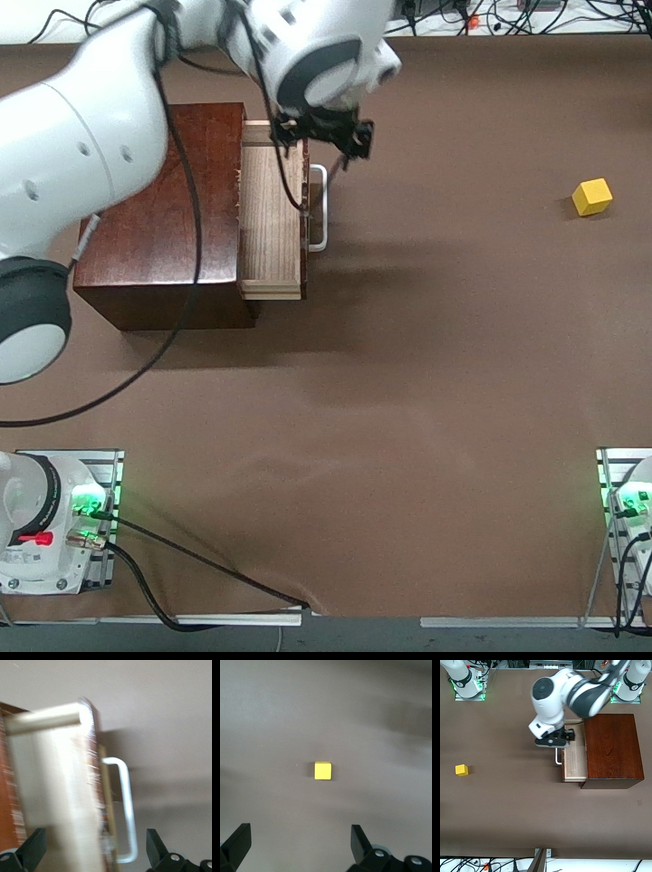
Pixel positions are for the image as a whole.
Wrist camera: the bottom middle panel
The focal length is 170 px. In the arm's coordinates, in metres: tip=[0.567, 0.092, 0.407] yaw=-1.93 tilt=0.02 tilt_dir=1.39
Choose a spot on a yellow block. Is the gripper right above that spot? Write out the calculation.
Yellow block: pixel (323, 770)
Going straight down, the gripper lands at: (311, 769)
Error right in the picture ≈ 0.037 m
Error up in the picture ≈ 0.005 m
Picture right, in the arm's axes = (cos(yaw), sin(yaw)) = (cos(-1.93), sin(-1.93)) = (-0.352, -0.936)
Picture up, in the arm's axes = (-sin(yaw), cos(yaw)) = (0.936, -0.352)
Move = error right * picture right + error up * picture up = 0.037 * (-0.352, -0.936) + 0.005 * (0.936, -0.352) = (-0.008, -0.036) m
Target = tip + move = (0.567, 0.092) + (-0.008, -0.036) = (0.559, 0.056) m
Length of the move = sqrt((-0.008)^2 + (-0.036)^2) = 0.037 m
Lined up (within 0.02 m)? 0.037 >= 0.02, so no
